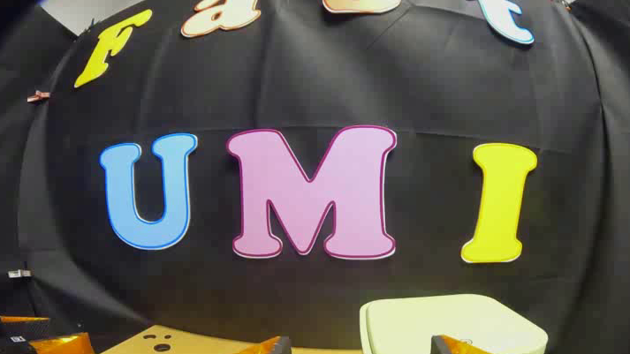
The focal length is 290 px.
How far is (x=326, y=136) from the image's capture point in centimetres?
58.2

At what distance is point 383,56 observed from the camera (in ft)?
1.89

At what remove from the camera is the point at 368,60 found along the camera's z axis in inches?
22.84

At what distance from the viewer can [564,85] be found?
0.50 metres

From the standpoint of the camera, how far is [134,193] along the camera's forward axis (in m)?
0.62

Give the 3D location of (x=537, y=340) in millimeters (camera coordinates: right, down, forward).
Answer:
(236, 192, 184)

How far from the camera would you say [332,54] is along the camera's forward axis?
0.59 metres

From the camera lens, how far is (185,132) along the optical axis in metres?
0.62

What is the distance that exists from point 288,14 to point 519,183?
719 mm

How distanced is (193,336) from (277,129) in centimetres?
74.2

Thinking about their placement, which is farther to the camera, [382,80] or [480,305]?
[382,80]

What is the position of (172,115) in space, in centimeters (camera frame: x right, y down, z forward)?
(-35.1, -18.3, 62.1)

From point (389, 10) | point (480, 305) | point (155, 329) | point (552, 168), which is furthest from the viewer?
point (155, 329)

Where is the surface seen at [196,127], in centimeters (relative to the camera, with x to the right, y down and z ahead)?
(-27.8, -13.9, 61.9)

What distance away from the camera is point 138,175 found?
2.026 ft

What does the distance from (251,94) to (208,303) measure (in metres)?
0.60

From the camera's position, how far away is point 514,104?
524 mm

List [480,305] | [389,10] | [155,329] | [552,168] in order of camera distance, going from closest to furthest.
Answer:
1. [480,305]
2. [552,168]
3. [389,10]
4. [155,329]

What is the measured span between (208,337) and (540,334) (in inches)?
33.81

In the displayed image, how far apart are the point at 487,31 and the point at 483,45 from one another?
0.07 m

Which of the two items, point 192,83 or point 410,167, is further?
point 192,83

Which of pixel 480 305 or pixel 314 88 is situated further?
pixel 314 88

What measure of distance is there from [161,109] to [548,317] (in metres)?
1.22
